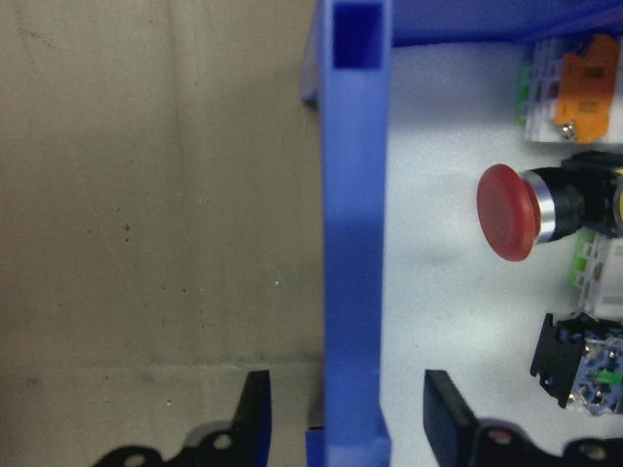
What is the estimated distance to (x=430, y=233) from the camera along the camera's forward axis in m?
0.220

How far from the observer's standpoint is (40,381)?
23.6 centimetres

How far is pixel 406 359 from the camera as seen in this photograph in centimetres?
23.6

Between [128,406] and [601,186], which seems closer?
[601,186]

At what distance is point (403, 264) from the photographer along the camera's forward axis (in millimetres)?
223

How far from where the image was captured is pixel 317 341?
238 millimetres

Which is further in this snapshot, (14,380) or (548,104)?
(14,380)

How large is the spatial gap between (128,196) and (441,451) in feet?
0.573

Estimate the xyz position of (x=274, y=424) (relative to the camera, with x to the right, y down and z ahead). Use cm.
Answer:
(-2.3, 10.6, 24.9)

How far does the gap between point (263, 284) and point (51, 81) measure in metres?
0.134

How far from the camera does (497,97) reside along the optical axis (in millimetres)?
206

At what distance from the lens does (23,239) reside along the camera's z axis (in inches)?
8.52

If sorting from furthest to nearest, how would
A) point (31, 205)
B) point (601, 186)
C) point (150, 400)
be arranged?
1. point (150, 400)
2. point (31, 205)
3. point (601, 186)

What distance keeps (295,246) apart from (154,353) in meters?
0.094

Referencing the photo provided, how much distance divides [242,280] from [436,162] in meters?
0.111

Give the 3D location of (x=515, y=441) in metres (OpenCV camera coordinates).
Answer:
(0.047, 0.049, 0.106)

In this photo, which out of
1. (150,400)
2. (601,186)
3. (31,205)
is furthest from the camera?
(150,400)

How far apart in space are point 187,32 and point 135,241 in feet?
0.328

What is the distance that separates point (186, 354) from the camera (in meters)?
0.236

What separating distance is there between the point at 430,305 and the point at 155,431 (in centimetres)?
16.5

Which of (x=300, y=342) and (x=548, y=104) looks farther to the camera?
(x=300, y=342)

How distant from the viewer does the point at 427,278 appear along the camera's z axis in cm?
22.6

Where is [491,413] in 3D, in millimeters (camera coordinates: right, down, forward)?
(97, 100, 249)
